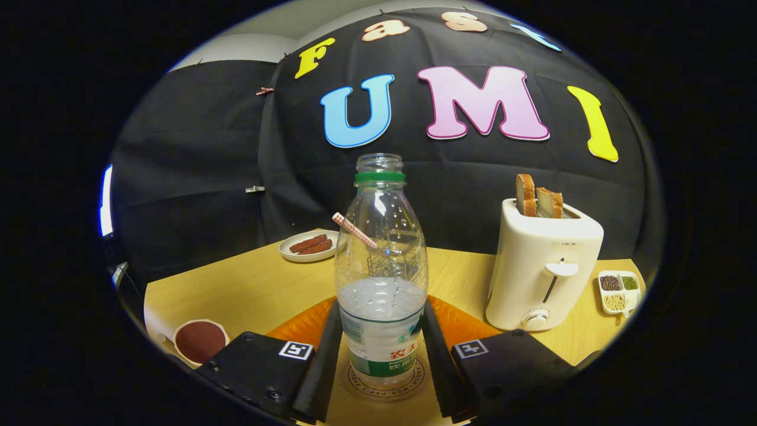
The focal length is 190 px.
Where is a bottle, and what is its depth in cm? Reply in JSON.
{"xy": [382, 274], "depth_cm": 9.4}
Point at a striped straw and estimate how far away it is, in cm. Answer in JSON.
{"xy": [364, 237], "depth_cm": 9.7}
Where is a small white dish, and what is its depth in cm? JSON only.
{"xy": [298, 258], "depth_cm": 45.0}
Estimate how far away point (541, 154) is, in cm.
33.1
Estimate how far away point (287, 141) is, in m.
0.781
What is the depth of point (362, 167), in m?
0.103
